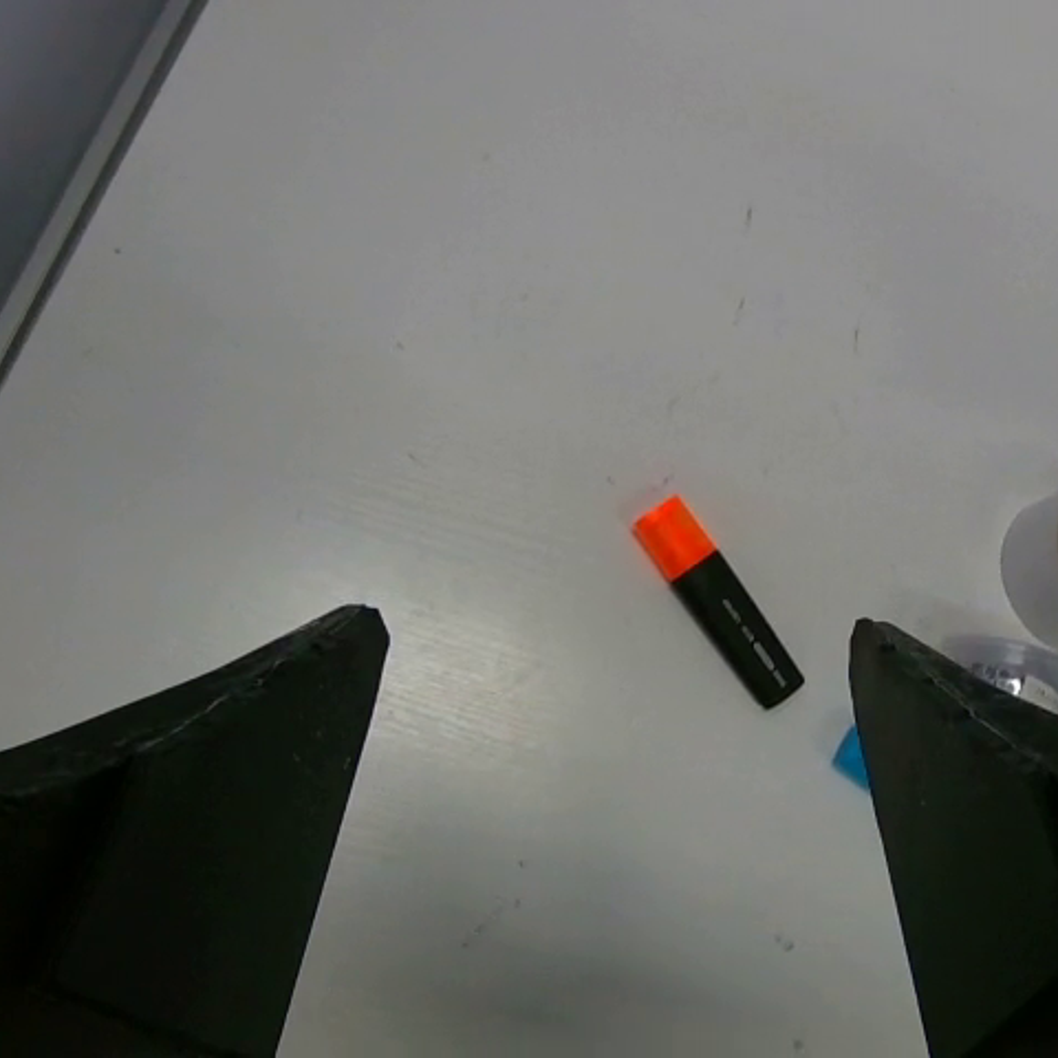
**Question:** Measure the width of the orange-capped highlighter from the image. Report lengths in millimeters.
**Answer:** 25

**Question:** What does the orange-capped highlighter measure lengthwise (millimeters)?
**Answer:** 102

